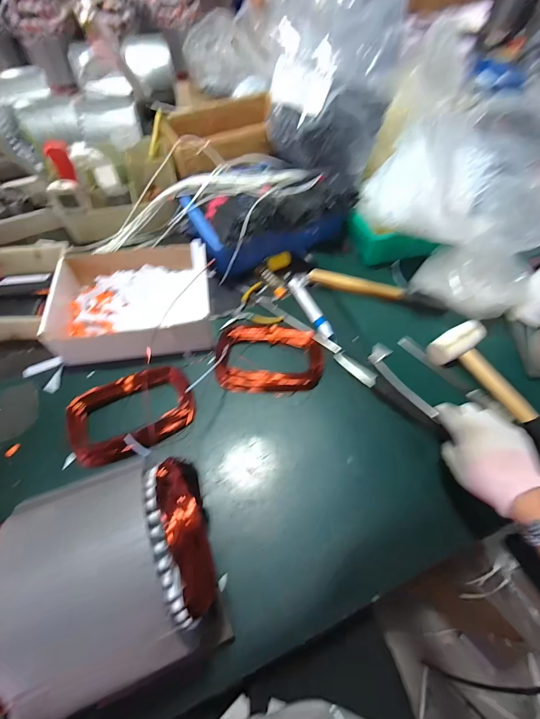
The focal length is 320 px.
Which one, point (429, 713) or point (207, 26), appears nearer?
point (429, 713)

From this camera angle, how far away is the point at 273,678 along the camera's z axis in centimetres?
49.3

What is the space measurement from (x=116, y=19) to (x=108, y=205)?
778 mm

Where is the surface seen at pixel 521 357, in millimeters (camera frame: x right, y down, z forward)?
(452, -3, 575)

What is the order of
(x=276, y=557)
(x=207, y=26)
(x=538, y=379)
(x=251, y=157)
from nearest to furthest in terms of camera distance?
(x=276, y=557), (x=538, y=379), (x=251, y=157), (x=207, y=26)

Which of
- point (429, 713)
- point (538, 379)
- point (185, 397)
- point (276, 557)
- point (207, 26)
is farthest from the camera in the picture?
point (207, 26)

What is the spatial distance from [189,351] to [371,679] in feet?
1.936

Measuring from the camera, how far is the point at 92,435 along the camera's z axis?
18.20 inches

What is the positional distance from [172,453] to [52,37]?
4.217 feet

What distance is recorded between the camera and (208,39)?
38.53 inches

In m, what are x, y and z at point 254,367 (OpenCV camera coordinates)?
(-0.026, 0.013, 0.544)

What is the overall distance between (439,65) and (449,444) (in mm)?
815

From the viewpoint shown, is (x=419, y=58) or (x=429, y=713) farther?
(x=429, y=713)

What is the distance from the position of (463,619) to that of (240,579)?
3.527 feet

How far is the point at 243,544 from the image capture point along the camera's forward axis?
1.348 feet

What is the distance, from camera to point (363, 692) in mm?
485

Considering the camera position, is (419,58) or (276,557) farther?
(419,58)

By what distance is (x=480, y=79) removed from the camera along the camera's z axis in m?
1.113

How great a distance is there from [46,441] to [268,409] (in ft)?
1.074

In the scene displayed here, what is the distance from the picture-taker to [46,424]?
48.2cm

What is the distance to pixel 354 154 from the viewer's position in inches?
23.91

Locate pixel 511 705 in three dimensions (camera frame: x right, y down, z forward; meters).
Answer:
(0.691, 0.990, 0.914)

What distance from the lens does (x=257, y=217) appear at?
1.826 ft
